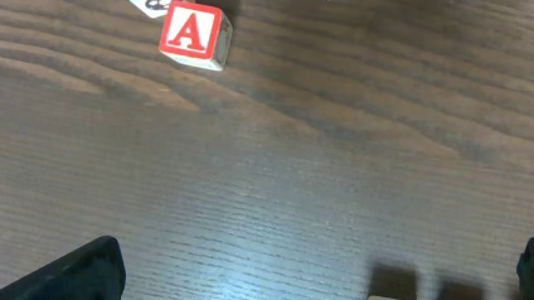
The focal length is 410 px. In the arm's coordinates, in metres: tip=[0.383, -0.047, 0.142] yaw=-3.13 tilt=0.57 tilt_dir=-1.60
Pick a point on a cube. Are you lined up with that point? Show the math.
Cube: pixel (192, 32)
Where the gripper would land: (309, 200)
Gap right in the picture ≈ -0.065 m
Gap up in the picture ≈ 0.093 m
Picture right, in the arm's axes = (cos(yaw), sin(yaw)) = (cos(-3.13), sin(-3.13)) = (-1.000, -0.012)
Picture up, in the arm's axes = (-sin(yaw), cos(yaw)) = (0.012, -1.000)
Move = gap right × picture right + gap up × picture up = -0.065 × (-1.000, -0.012) + 0.093 × (0.012, -1.000) = (0.066, -0.092) m
Goal = tip + move = (0.383, -0.047) + (0.066, -0.092) = (0.449, -0.139) m
Distance to move = √(0.066² + (-0.092)²) = 0.113 m
Lined up (within 0.02 m)? 0.113 ≥ 0.02, so no
